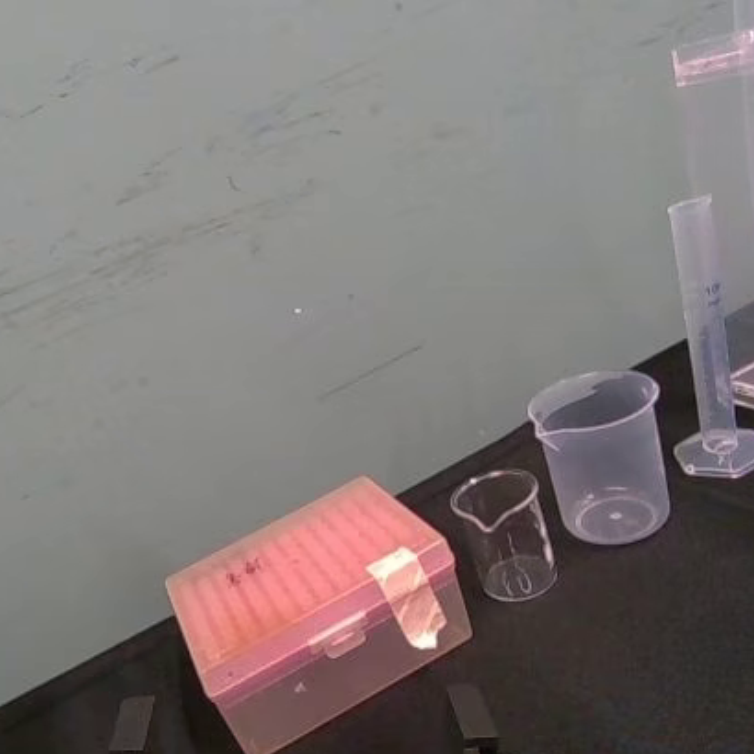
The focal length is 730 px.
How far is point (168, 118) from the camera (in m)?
0.583
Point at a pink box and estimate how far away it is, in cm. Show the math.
Position in the image: (317, 618)
Endpoints: (199, 677), (444, 538)
Span in pixels = √((444 − 199)² + (677 − 538)²) = 282 px
True span ≈ 12.0 cm
Depth = focal length × true span / span in pixels = 730 × 12.0 / 282 = 31.1 cm
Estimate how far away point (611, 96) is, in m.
0.686
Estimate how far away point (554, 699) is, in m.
0.279
